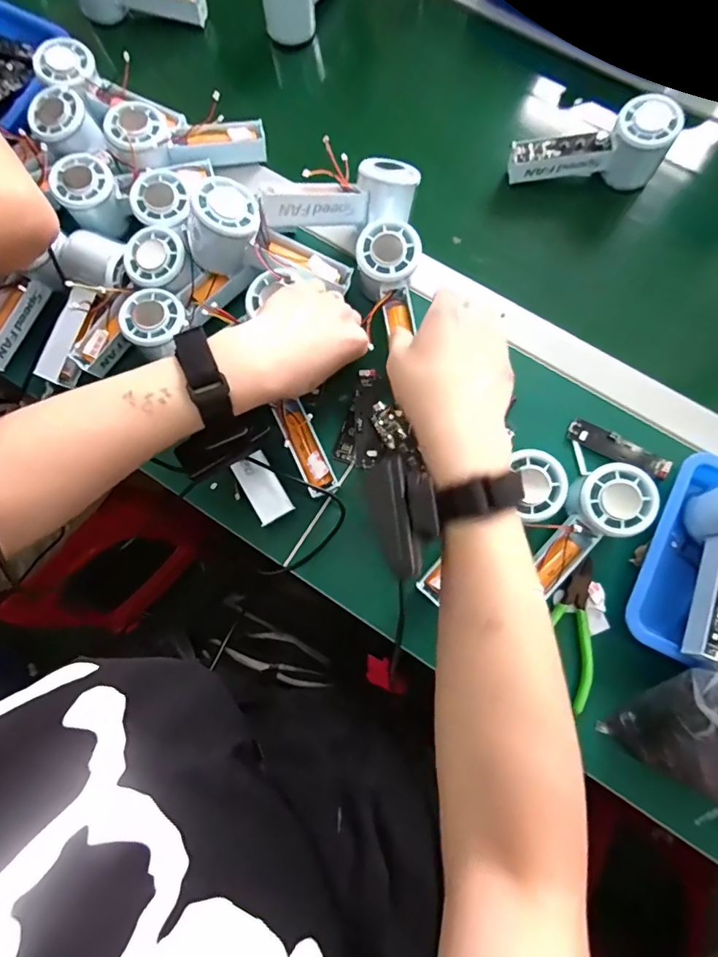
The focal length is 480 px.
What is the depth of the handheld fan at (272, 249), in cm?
44.3
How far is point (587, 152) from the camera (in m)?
0.454
